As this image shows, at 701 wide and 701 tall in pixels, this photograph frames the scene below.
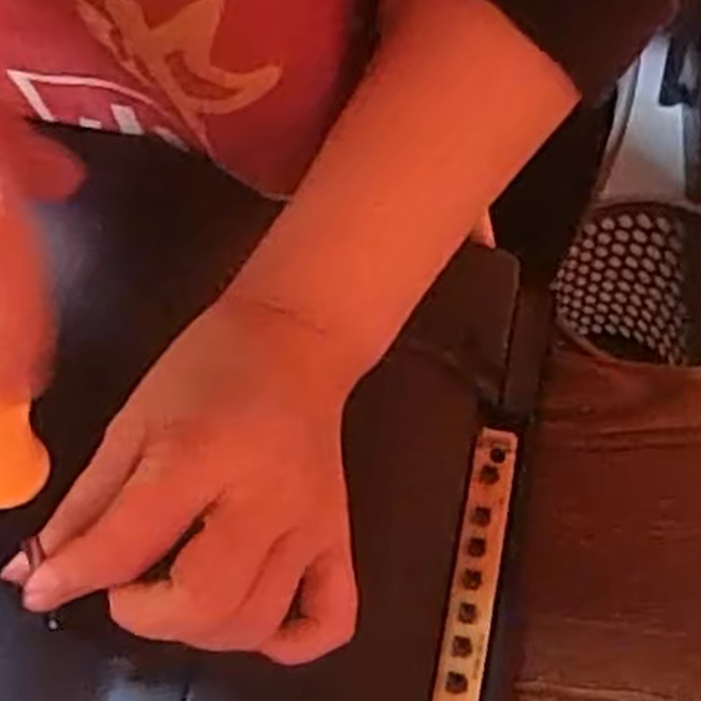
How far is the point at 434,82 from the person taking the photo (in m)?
0.297

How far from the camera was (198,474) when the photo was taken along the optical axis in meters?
0.253

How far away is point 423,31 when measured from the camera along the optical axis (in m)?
0.297

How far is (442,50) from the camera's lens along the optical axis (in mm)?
295

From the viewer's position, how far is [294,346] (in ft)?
0.964

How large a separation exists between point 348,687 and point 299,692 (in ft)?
0.058

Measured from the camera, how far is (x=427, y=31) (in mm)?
296

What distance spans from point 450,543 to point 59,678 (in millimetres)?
142

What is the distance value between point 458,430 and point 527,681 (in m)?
0.097

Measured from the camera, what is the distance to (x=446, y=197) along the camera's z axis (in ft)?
1.004

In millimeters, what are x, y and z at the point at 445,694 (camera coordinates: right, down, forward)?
(32, 116, 325)

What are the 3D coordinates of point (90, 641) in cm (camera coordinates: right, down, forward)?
(-8.0, 9.0, 30.3)

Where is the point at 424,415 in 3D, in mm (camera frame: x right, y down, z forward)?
(28, 26, 381)

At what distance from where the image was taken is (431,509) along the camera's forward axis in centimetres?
36.3

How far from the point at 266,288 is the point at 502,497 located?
0.425 ft

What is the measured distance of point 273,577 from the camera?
25.8cm
